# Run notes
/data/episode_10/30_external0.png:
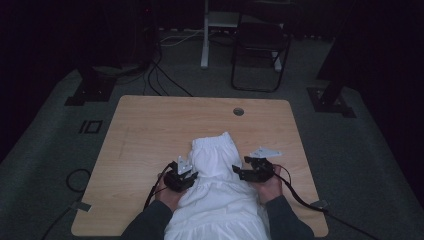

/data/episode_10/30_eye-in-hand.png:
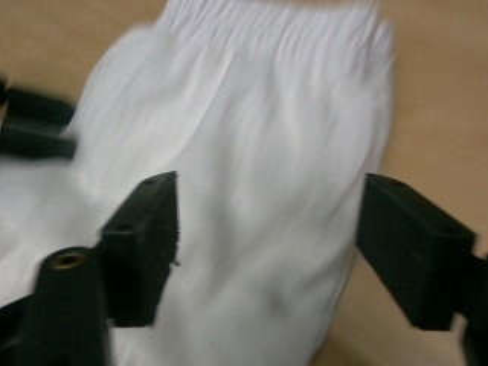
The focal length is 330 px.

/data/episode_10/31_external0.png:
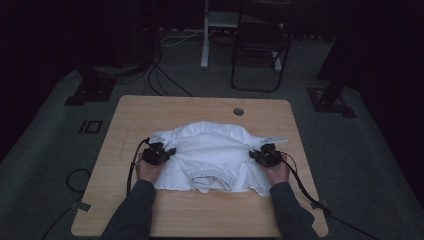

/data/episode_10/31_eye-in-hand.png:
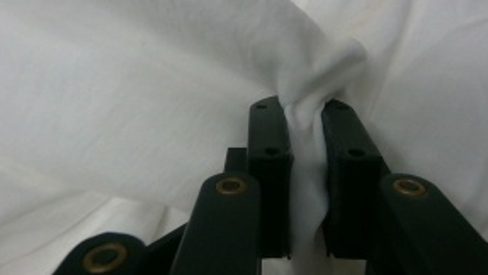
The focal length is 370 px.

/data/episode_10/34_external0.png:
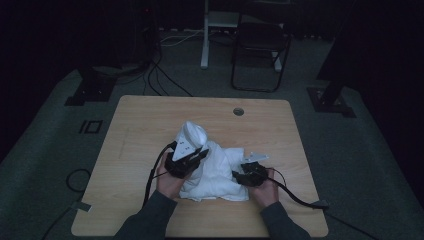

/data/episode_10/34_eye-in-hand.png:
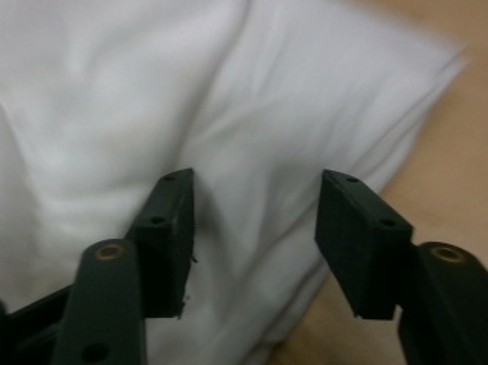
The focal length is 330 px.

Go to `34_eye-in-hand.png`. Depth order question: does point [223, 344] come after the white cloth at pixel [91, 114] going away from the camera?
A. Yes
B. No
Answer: B
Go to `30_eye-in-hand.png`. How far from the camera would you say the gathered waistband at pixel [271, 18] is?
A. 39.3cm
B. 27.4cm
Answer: B
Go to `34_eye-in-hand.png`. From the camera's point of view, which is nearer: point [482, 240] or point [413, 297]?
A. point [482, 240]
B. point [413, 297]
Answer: B
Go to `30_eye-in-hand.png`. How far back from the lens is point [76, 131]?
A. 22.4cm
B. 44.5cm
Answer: A
